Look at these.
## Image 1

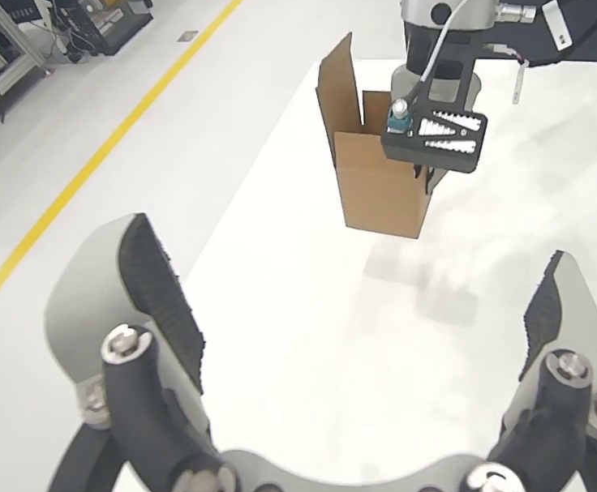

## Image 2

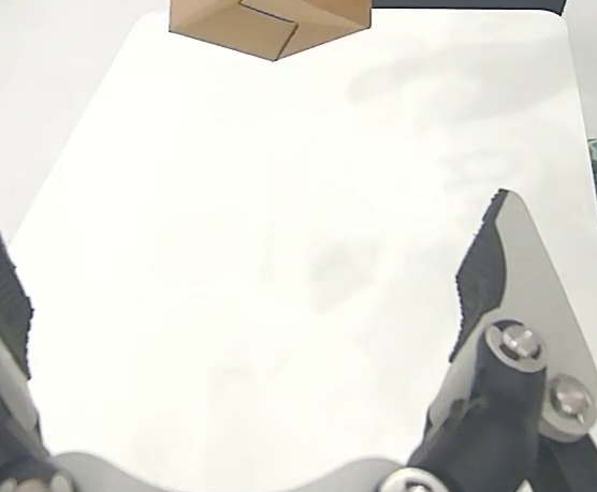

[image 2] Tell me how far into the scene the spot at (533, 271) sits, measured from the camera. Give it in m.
0.106 m
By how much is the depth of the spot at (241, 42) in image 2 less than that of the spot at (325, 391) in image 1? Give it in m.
0.163 m
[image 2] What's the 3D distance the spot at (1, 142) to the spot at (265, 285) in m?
1.459 m
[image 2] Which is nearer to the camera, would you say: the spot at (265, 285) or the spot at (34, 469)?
the spot at (34, 469)
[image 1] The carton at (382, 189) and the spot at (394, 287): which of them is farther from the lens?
the spot at (394, 287)
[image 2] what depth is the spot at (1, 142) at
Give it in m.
1.551 m
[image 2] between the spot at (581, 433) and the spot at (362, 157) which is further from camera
the spot at (362, 157)
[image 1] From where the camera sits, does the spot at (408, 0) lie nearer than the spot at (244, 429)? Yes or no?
yes
